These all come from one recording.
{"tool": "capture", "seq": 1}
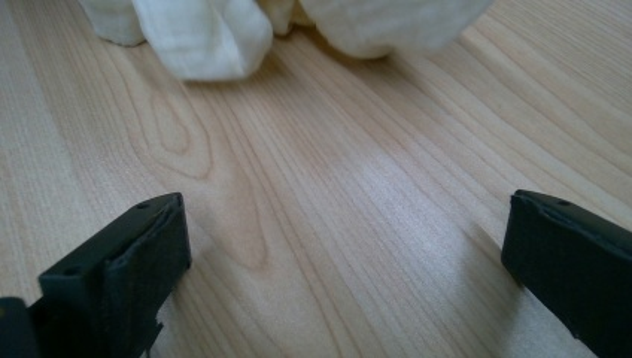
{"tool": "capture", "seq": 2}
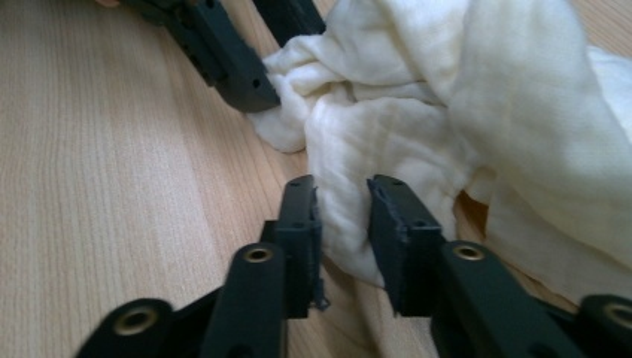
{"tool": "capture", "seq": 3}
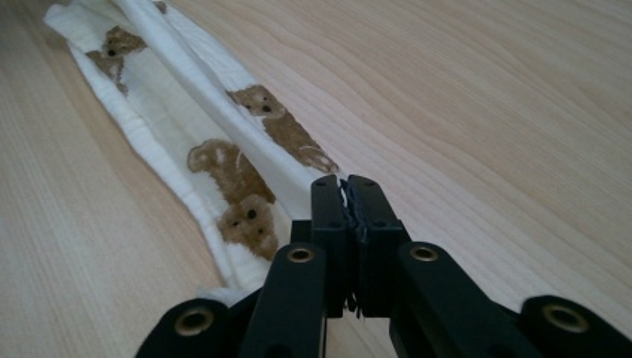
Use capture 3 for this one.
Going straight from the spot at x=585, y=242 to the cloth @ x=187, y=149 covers 8.7 inches.
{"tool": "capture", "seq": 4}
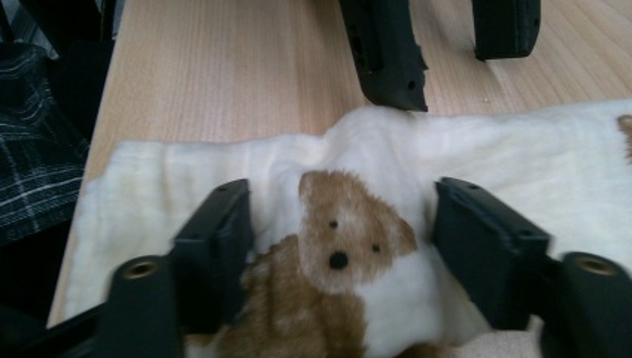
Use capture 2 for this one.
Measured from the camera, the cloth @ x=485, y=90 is 2.9 inches away.
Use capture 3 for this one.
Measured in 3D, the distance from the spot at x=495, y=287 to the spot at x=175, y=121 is 7.8 inches.
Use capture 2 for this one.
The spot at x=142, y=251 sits 4.3 inches from the camera.
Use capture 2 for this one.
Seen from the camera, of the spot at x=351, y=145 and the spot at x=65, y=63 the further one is the spot at x=65, y=63.
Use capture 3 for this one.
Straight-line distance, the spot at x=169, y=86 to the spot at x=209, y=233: 4.4 inches.
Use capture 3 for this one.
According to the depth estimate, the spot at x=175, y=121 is 7.9 inches from the camera.
